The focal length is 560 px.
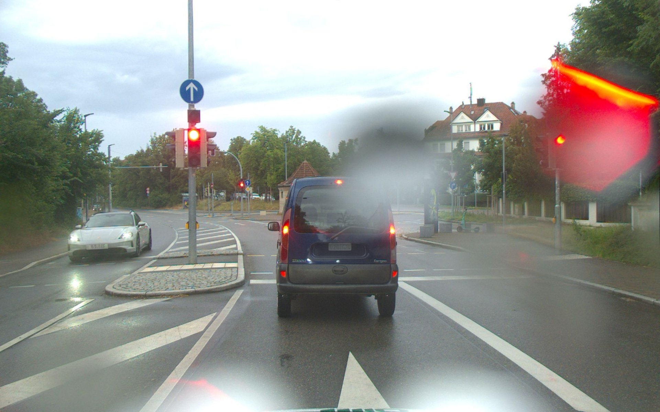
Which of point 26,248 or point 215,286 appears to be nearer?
point 215,286

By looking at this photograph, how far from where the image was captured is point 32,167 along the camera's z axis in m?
22.0

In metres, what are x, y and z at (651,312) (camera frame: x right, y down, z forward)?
(4.49, 1.49, 7.87)

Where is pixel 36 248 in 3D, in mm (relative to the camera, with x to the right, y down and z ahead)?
(-12338, 1801, 22878)

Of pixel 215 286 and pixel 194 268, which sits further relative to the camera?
pixel 194 268

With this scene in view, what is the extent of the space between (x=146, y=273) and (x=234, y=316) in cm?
532

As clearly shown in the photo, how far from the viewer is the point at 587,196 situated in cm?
3692

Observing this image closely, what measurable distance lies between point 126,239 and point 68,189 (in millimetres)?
24744

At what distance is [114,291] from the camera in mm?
9545

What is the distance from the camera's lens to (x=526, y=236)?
62.5 feet

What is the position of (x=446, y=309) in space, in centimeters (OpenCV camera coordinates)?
(160, 147, 800)

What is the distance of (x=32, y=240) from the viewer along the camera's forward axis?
23652 mm

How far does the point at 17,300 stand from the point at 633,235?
1451cm

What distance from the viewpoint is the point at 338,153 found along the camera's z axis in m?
79.4

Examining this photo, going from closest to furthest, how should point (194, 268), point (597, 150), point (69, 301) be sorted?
point (69, 301)
point (194, 268)
point (597, 150)

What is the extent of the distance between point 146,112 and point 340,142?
215 feet

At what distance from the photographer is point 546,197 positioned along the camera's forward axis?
136 feet

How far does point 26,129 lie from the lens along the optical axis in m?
24.2

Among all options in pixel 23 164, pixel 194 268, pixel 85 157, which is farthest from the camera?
pixel 85 157

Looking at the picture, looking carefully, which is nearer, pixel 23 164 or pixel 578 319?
pixel 578 319

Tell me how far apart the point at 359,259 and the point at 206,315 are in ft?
7.41

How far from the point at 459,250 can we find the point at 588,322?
10.8 m

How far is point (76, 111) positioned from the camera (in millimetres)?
37708
